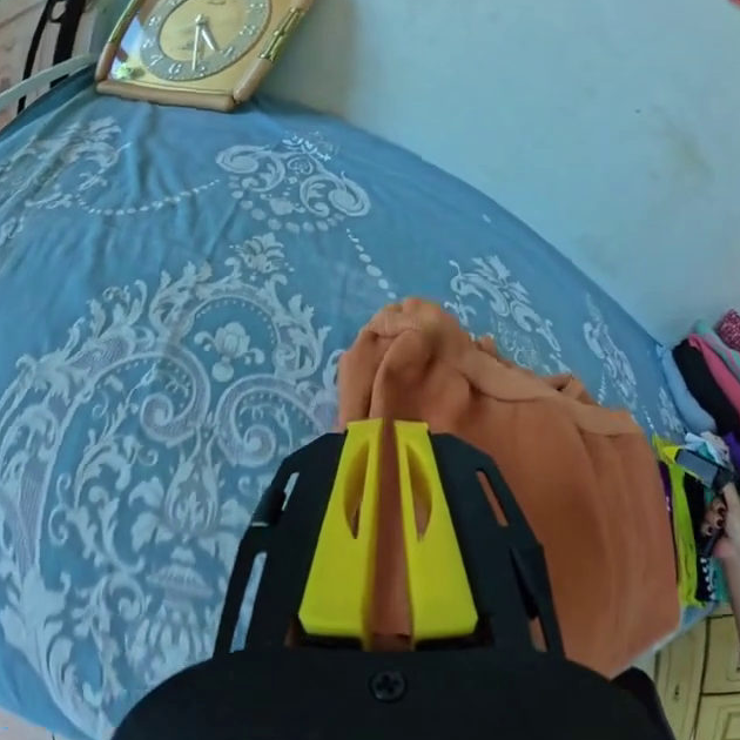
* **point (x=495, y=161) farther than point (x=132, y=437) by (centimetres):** 56.1
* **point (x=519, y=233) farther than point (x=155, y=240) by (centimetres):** 49.7
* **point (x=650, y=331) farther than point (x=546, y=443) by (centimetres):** 76.4
